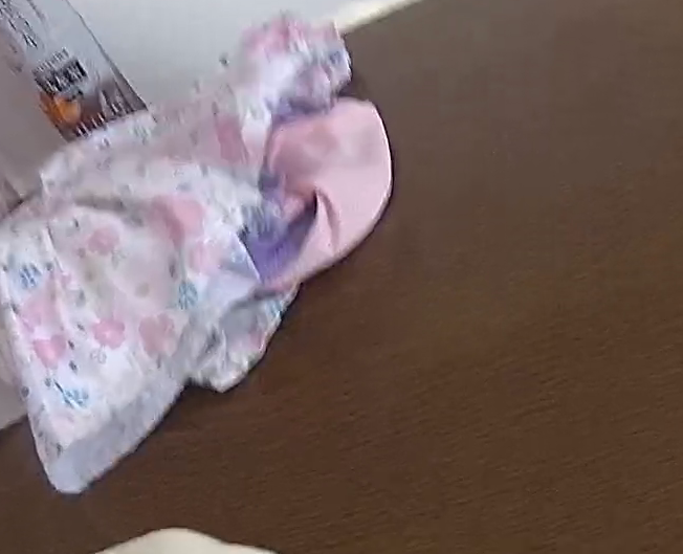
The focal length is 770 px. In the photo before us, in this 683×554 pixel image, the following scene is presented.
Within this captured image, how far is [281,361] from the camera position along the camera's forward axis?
11.10 inches

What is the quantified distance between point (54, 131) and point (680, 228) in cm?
48.4

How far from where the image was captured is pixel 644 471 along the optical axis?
0.182 metres

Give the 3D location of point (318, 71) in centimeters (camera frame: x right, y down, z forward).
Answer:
(-0.9, -10.5, 39.1)

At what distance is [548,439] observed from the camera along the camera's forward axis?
0.203 meters

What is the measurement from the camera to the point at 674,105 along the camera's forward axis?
0.978 ft

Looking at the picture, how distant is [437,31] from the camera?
469 mm

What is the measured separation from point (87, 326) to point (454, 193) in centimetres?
15.5

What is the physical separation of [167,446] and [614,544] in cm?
16.3

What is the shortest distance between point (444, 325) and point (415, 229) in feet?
0.202

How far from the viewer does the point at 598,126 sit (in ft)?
1.015

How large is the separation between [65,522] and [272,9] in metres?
0.415

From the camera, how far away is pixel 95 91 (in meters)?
0.529

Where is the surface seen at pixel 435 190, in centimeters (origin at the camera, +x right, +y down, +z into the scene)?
(4.0, -3.7, 32.6)

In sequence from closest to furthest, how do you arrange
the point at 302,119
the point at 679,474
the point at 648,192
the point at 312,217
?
the point at 679,474
the point at 648,192
the point at 312,217
the point at 302,119

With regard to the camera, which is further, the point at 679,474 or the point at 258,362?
the point at 258,362

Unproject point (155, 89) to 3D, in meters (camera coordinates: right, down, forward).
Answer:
(-0.138, -0.147, 0.583)

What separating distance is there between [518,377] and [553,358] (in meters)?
0.012

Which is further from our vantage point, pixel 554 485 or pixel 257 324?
pixel 257 324

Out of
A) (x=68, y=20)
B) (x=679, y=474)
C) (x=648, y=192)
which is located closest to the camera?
(x=679, y=474)

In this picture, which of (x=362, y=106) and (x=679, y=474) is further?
(x=362, y=106)

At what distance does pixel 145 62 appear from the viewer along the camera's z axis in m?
0.571

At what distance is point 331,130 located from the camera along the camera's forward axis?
35.0 centimetres
